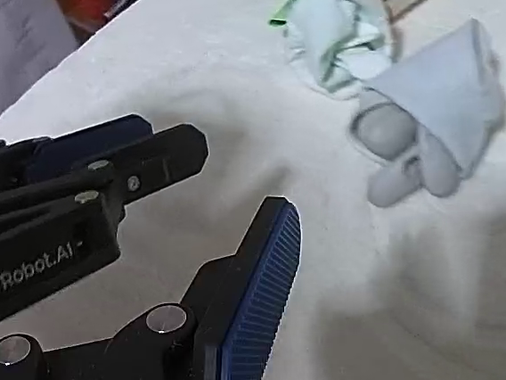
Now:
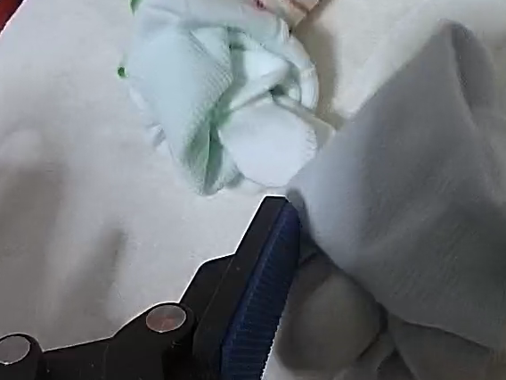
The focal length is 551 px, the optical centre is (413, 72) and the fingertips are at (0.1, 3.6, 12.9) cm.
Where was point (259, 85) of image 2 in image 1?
[364, 38]
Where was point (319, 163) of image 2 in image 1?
[390, 71]
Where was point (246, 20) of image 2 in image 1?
[368, 3]
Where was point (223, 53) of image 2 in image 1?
[351, 18]
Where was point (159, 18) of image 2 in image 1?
out of view
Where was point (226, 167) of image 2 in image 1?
[336, 77]
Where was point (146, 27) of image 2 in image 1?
out of view
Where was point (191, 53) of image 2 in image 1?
[336, 11]
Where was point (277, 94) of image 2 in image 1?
[371, 46]
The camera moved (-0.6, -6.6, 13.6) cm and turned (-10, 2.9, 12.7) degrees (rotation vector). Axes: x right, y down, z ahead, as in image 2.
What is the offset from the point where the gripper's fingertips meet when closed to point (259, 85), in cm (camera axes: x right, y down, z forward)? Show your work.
Same point in image 1: (364, 38)
Lens distortion: small
With the camera's turn undone = (364, 38) rotated by (10, -2.9, -12.7) degrees = (317, -45)
Parallax in y = -45 - 85 = -130 px
Pixels from centre = -45 - 72 = -117 px
Depth = (focal length * move down - pixels from centre * move ahead) / parallax = (551 * (-6.6) - (-117) * 13.6) / (-130) = (-3636.6 - (-1591.2)) / (-130) = -2045.4 / (-130) = 15.7 cm
Right of the camera = (x - centre x) * depth / focal length = (259 - 413) * 15.7 / 551 = -4.4 cm
Down from the camera = (y - centre y) * depth / focal length = (85 - 72) * 15.7 / 551 = 0.4 cm
From the fingertips = (right, down, depth) - fingertips = (-4.4, 0.4, 15.7) - (0.1, 3.6, 12.9) = (-4.5, -3.2, 2.8) cm
If I closed now, would that point be between the fingertips? no
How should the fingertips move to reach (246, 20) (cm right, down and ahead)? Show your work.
Same point in image 1: (368, 3)
Lens distortion: small
With the camera's turn undone = (368, 3) rotated by (10, -2.9, -12.7) degrees = (312, -82)
Parallax in y = -82 - 20 = -102 px
Pixels from centre = -82 - 72 = -154 px
Depth = (focal length * move down - pixels from centre * move ahead) / parallax = (551 * (-6.6) - (-154) * 13.6) / (-102) = (-3636.6 - (-2094.4)) / (-102) = -1542.2 / (-102) = 15.1 cm
Right of the camera ≈ -4.8 cm
Down from the camera ≈ -1.5 cm
From the fingertips = (right, down, depth) - fingertips = (-4.8, -1.5, 15.1) - (0.1, 3.6, 12.9) = (-4.9, -5.1, 2.2) cm
If I closed now, would that point be between the fingertips? no
